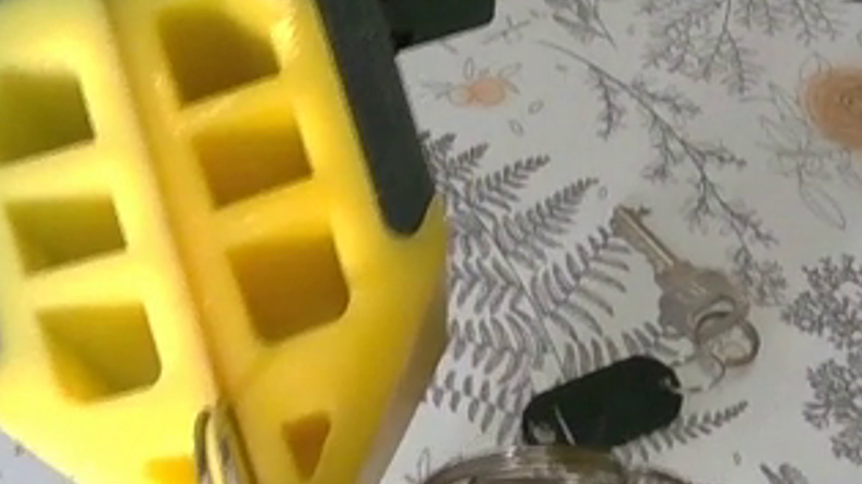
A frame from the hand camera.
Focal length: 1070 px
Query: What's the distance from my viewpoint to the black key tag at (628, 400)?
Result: 30.2 centimeters, roughly.
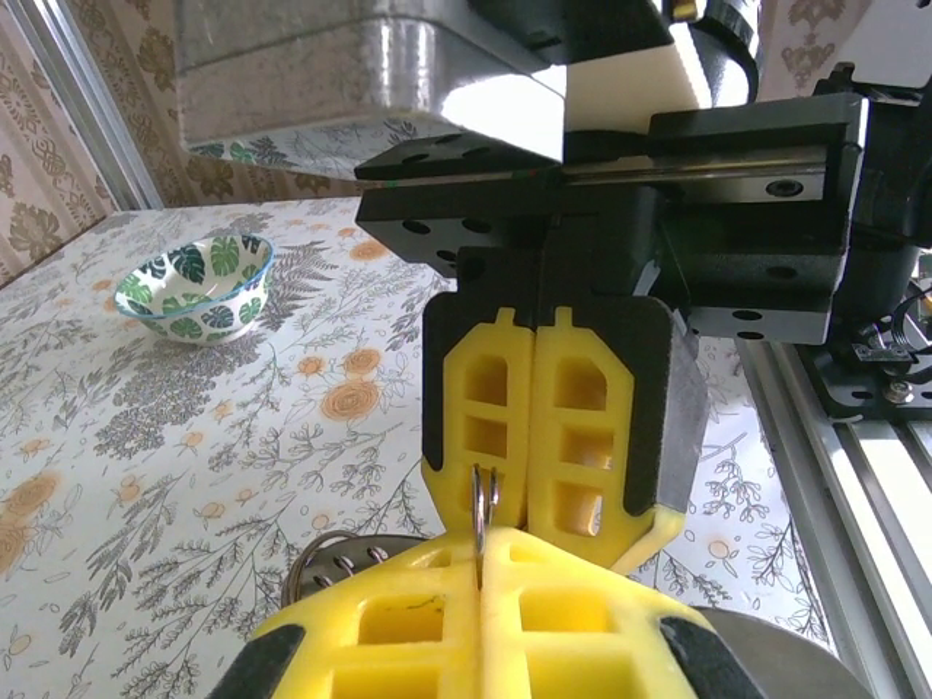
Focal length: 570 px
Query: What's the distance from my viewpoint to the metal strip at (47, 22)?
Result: 63.4 centimeters, roughly.
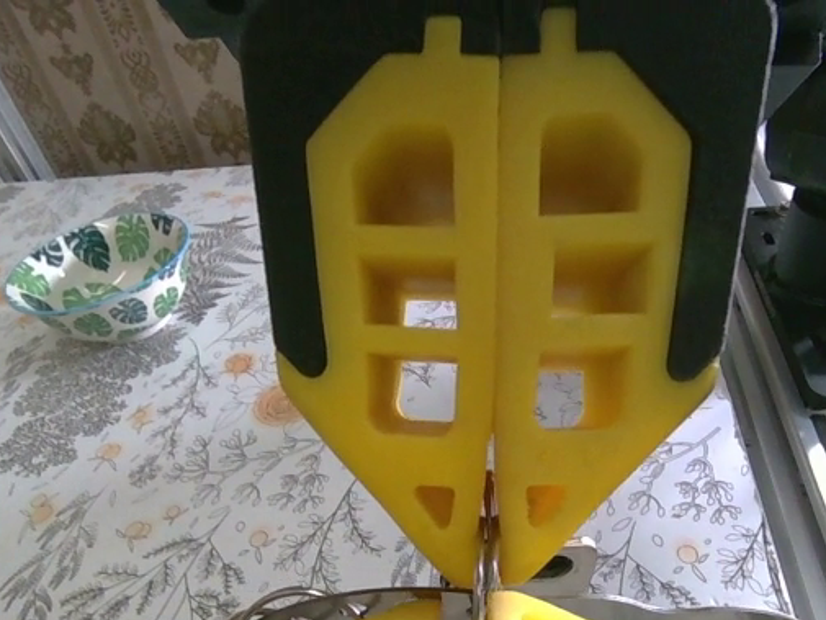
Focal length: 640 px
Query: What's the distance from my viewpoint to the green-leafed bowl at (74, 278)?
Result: 46.5 centimeters, roughly.
